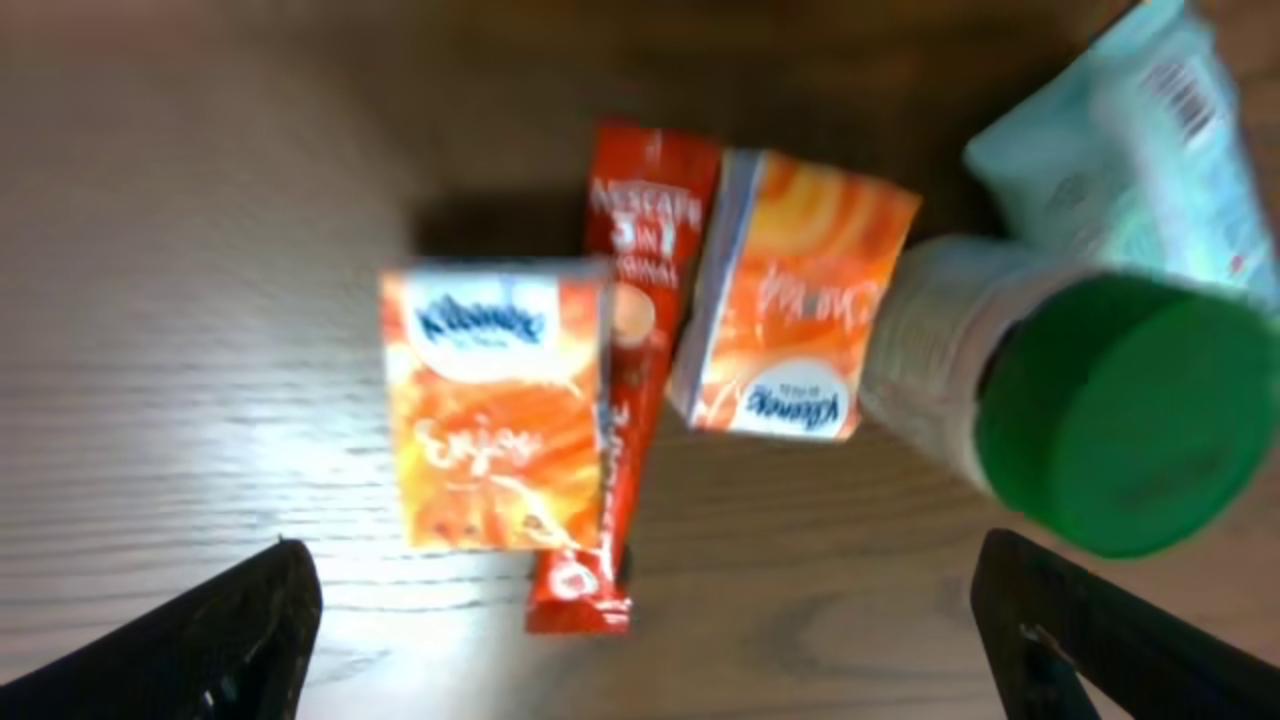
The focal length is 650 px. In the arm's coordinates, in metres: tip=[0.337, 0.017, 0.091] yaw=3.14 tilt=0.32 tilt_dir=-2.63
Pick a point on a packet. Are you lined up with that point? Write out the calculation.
Packet: at (811, 223)
Spot straight below the gripper: (563, 439)
Gap right in the image ≈ 0.066 m
Gap up in the image ≈ 0.048 m
Image right, in the arm's axes = (cos(yaw), sin(yaw)) = (cos(3.14), sin(3.14)) = (-1.000, 0.002)
Image up, in the arm's axes = (-sin(yaw), cos(yaw)) = (-0.002, -1.000)
Move = gap right · image right + gap up · image up = 0.066 · (-1.000, 0.002) + 0.048 · (-0.002, -1.000) = (-0.066, -0.048) m
Target = tip + move = (0.337, 0.017) + (-0.066, -0.048) = (0.271, -0.031) m
Distance to move = √((-0.066)² + (-0.048)²) = 0.082 m
Lined up (within 0.02 m)? 0.082 ≥ 0.02, so no
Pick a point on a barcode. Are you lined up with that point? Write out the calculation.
Barcode: at (1175, 83)
Spot straight below the gripper: (563, 439)
Gap right in the image ≈ 0.190 m
Gap up in the image ≈ 0.087 m
Image right, in the arm's axes = (cos(yaw), sin(yaw)) = (cos(3.14), sin(3.14)) = (-1.000, 0.002)
Image up, in the arm's axes = (-sin(yaw), cos(yaw)) = (-0.002, -1.000)
Move = gap right · image right + gap up · image up = 0.190 · (-1.000, 0.002) + 0.087 · (-0.002, -1.000) = (-0.190, -0.087) m
Target = tip + move = (0.337, 0.017) + (-0.190, -0.087) = (0.147, -0.070) m
Distance to move = √((-0.190)² + (-0.087)²) = 0.209 m
Lined up (within 0.02 m)? 0.209 ≥ 0.02, so no
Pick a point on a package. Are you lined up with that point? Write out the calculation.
Package: at (495, 329)
Spot straight below the gripper: (563, 439)
Gap right in the image ≈ -0.014 m
Gap up in the image ≈ 0.027 m
Image right, in the arm's axes = (cos(yaw), sin(yaw)) = (cos(3.14), sin(3.14)) = (-1.000, 0.002)
Image up, in the arm's axes = (-sin(yaw), cos(yaw)) = (-0.002, -1.000)
Move = gap right · image right + gap up · image up = -0.014 · (-1.000, 0.002) + 0.027 · (-0.002, -1.000) = (0.014, -0.027) m
Target = tip + move = (0.337, 0.017) + (0.014, -0.027) = (0.351, -0.010) m
Distance to move = √(0.014² + (-0.027)²) = 0.030 m
Lined up (within 0.02 m)? 0.030 ≥ 0.02, so no
